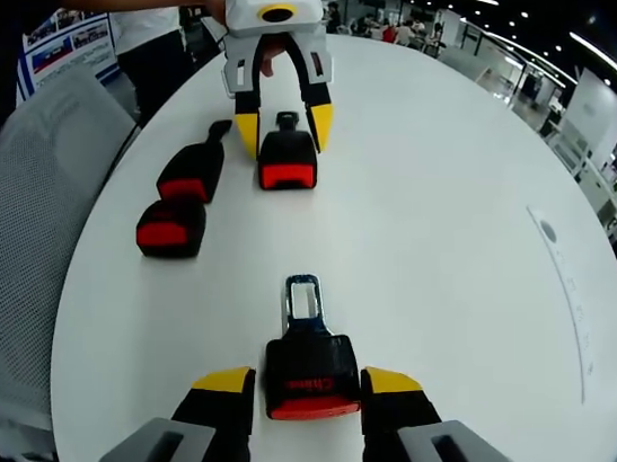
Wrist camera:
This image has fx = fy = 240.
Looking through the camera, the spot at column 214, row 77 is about 45.5 cm away.
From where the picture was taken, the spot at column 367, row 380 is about 8.6 cm away.
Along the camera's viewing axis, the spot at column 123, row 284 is 15.1 cm out.
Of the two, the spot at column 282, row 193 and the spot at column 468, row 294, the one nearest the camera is the spot at column 468, row 294.
